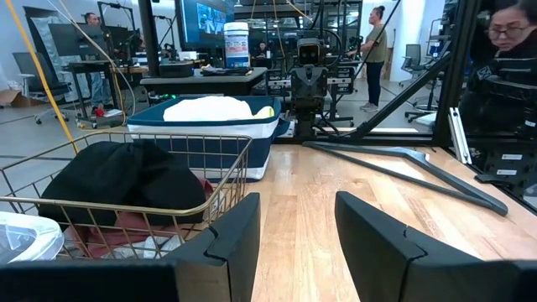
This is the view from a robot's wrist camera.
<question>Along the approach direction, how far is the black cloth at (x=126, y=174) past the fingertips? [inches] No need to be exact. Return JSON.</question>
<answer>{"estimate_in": 7}</answer>
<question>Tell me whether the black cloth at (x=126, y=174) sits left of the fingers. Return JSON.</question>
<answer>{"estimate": true}</answer>
